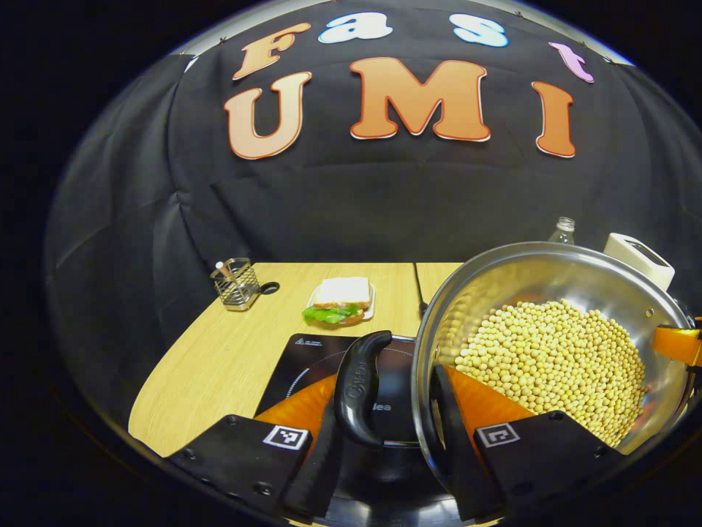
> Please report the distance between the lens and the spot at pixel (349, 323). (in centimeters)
42.7 centimetres
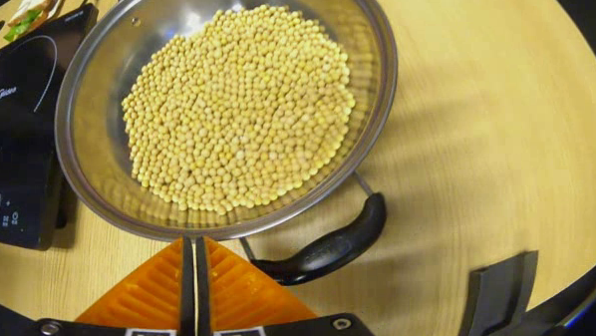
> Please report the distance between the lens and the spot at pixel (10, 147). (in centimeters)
22.7 centimetres
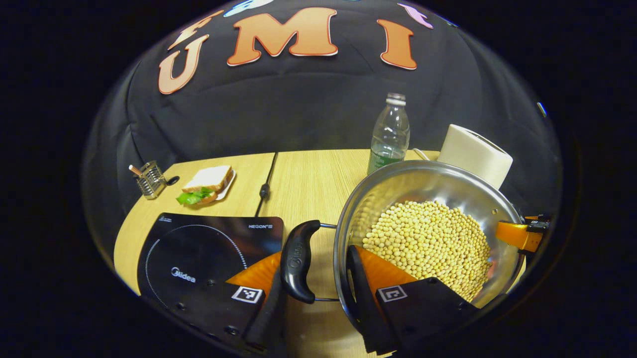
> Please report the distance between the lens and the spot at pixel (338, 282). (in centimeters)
8.8 centimetres
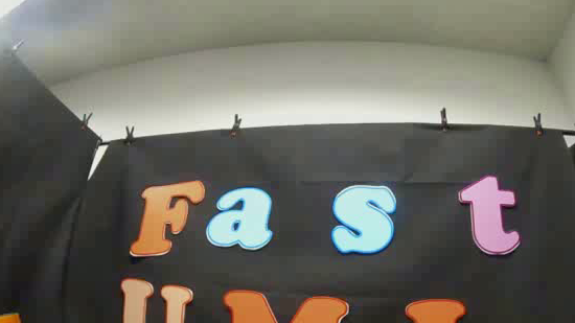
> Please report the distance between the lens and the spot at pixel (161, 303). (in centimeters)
84.5 centimetres
